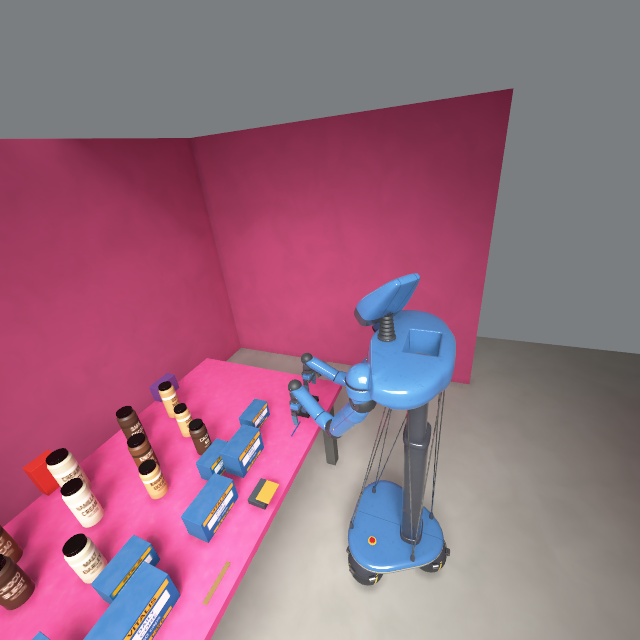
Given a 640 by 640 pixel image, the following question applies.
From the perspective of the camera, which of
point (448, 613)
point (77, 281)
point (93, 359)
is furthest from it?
point (93, 359)

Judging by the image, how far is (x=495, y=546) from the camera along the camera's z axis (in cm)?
205.3

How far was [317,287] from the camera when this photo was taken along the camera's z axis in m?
3.597

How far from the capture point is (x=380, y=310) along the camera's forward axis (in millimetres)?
1251

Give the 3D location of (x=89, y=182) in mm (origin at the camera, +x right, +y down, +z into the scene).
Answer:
(-1806, -1077, 2516)

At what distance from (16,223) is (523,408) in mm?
4318

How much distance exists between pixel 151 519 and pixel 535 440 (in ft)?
9.509

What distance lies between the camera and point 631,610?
1724 millimetres

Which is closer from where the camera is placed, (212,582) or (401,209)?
(212,582)

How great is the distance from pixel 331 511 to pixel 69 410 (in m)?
2.191

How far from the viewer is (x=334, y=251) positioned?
130.57 inches

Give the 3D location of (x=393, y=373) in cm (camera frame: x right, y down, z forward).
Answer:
(26.7, 19.4, 116.5)

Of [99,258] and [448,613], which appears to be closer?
[448,613]

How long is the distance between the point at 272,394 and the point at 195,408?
559 mm

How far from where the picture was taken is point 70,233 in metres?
2.430

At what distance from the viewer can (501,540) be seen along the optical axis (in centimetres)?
208.0

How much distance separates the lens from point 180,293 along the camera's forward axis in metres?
3.455

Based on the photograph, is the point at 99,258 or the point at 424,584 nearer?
the point at 424,584

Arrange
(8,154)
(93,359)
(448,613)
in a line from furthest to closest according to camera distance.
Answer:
(93,359) → (8,154) → (448,613)

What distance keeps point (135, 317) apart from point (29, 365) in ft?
2.844

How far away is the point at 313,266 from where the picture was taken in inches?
137.54

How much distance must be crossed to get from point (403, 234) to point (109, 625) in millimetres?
3022

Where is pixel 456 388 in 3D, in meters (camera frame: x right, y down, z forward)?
(1.439, 0.722, 3.386)
